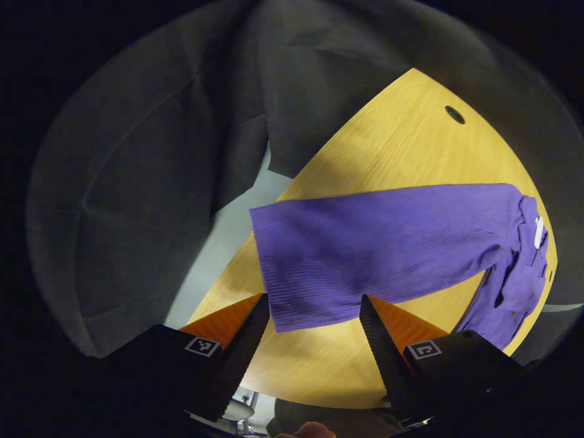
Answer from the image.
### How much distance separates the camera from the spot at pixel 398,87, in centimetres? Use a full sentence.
The distance between the lens and the spot at pixel 398,87 is 23 centimetres.

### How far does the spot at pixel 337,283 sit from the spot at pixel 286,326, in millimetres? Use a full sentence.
Measured in 3D, the distance from the spot at pixel 286,326 to the spot at pixel 337,283 is 68 millimetres.

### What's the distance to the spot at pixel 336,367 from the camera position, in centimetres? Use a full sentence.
The camera is separated from the spot at pixel 336,367 by 15 centimetres.

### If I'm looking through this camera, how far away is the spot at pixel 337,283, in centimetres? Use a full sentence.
Along the camera's viewing axis, the spot at pixel 337,283 is 17 centimetres out.

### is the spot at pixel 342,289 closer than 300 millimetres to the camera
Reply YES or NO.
YES.

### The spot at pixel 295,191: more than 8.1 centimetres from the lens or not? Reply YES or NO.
YES.

